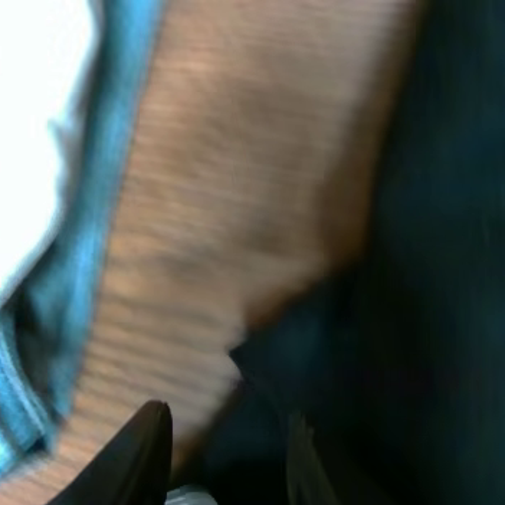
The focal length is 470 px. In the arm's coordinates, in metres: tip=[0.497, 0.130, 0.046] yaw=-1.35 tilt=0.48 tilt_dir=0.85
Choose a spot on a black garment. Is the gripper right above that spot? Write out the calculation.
Black garment: pixel (482, 360)
Spot straight below the gripper: (274, 365)
Error right in the image ≈ 0.053 m
Error up in the image ≈ 0.010 m
Image right, in the arm's axes = (cos(yaw), sin(yaw)) = (cos(-1.35), sin(-1.35)) = (0.219, -0.976)
Image up, in the arm's axes = (-sin(yaw), cos(yaw)) = (0.976, 0.219)
Move = error right × image right + error up × image up = 0.053 × (0.219, -0.976) + 0.010 × (0.976, 0.219) = (0.021, -0.050) m
Goal = tip + move = (0.497, 0.130) + (0.021, -0.050) = (0.518, 0.080) m
Length of the move = √(0.021² + (-0.050)²) = 0.054 m
Lined up (within 0.02 m)? 0.054 ≥ 0.02, so no
